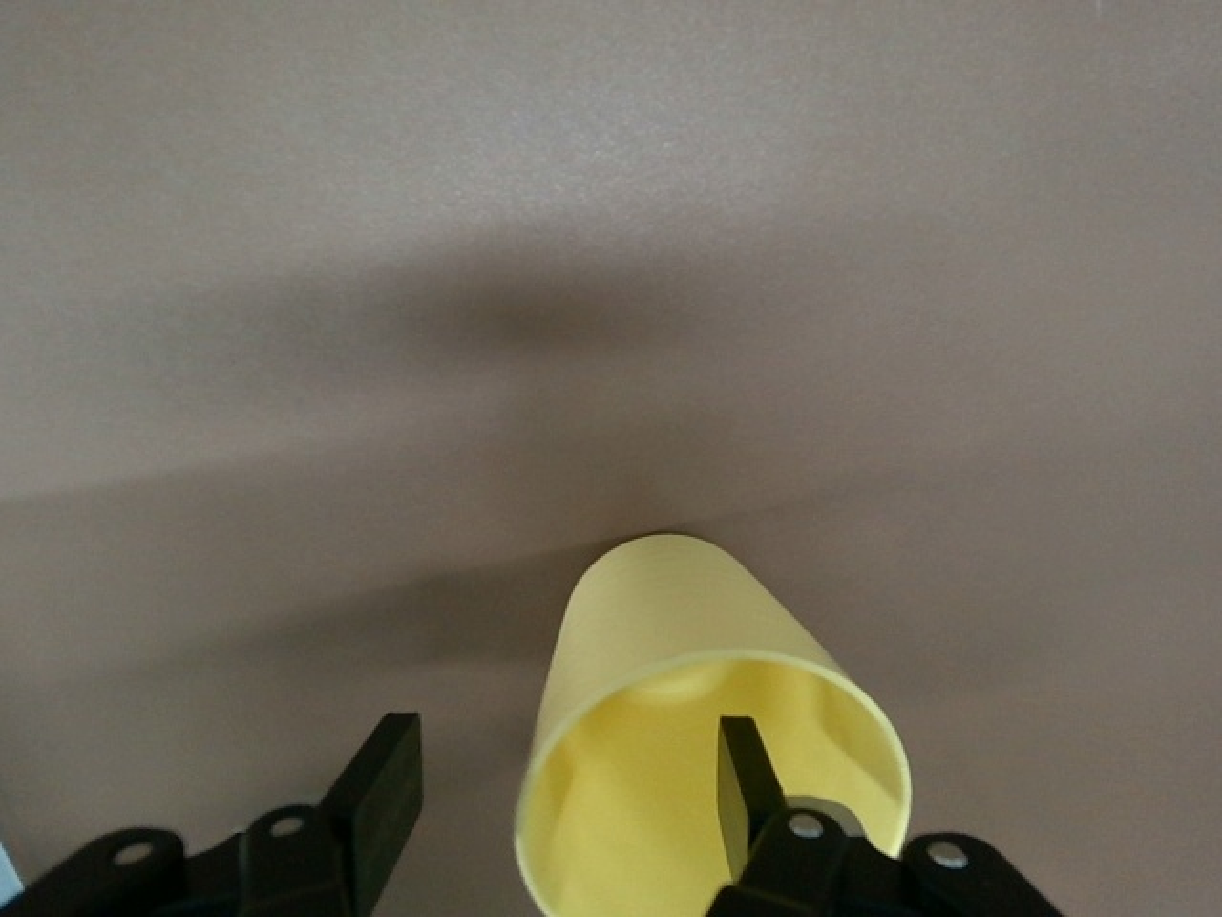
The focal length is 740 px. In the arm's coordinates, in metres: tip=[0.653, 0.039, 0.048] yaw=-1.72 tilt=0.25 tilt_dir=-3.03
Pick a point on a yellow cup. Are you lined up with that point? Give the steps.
Yellow cup: at (673, 644)
Going straight down, the gripper lands at: (568, 607)
Offset right in the picture ≈ 0.021 m
Offset up in the picture ≈ 0.033 m, ignoring height (the point only appears below the landing spot because of the viewpoint)
Picture right, in the arm's axes = (cos(yaw), sin(yaw)) = (cos(-1.72), sin(-1.72)) = (-0.149, -0.989)
Picture up, in the arm's axes = (-sin(yaw), cos(yaw)) = (0.989, -0.149)
Move = offset right × picture right + offset up × picture up = 0.021 × (-0.149, -0.989) + 0.033 × (0.989, -0.149) = (0.030, -0.026) m
New position = tip + move = (0.653, 0.039) + (0.030, -0.026) = (0.683, 0.013) m
Length of the move = √(0.030² + (-0.026)²) = 0.040 m
Lined up (within 0.02 m)? 0.040 ≥ 0.02, so no
